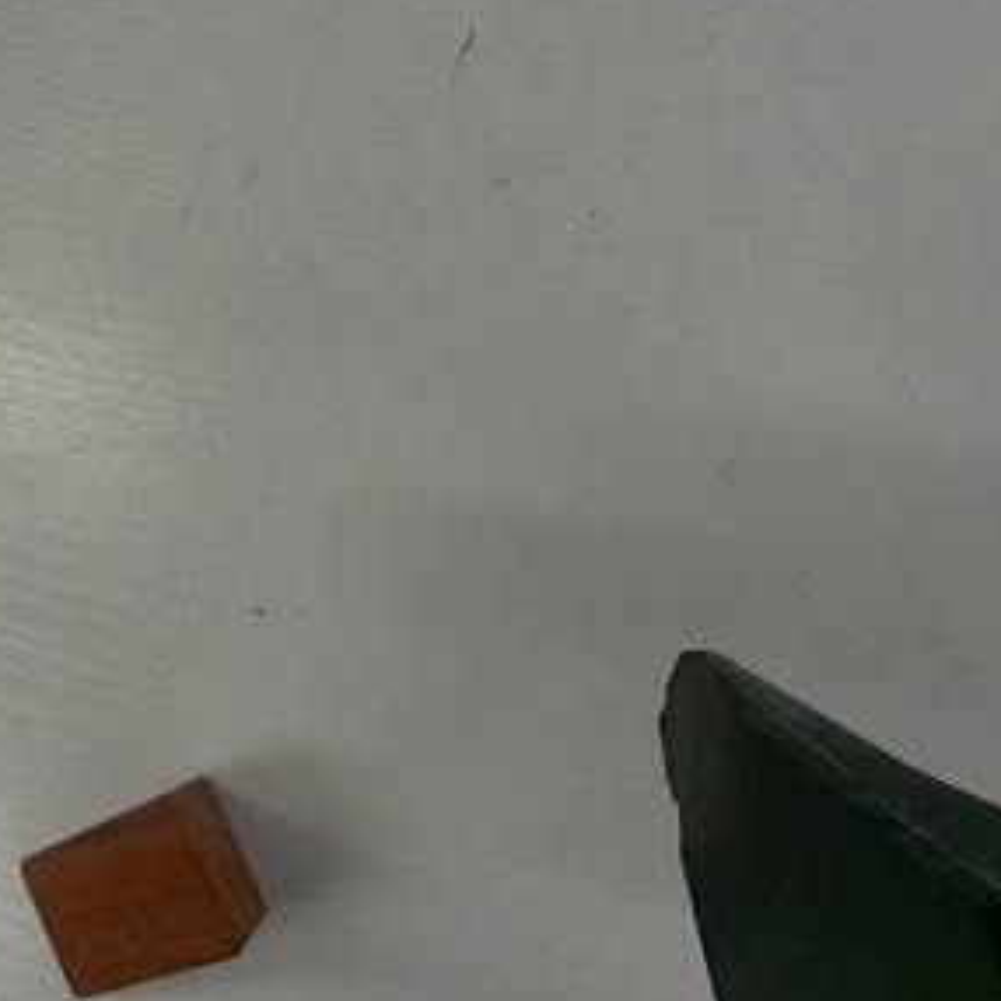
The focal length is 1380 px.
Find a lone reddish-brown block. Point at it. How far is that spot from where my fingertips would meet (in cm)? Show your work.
Where the fingertips would meet: at (266, 679), depth ≈ 14.9 cm
Lone reddish-brown block: at (145, 887), depth ≈ 24.4 cm
Ahead = object depth - fingertip depth = 24.4 - 14.9 = 9.5 cm
Right of the fingertips ≈ -2.5 cm
Down from the fingertips ≈ 4.9 cm
Total distance = √(ahead² + right² + down²) = √(9.5² + (-2.5)² + 4.9²) = 11.0 cm
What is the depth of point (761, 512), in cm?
26.9
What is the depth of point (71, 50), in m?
0.289
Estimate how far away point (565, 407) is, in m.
0.274
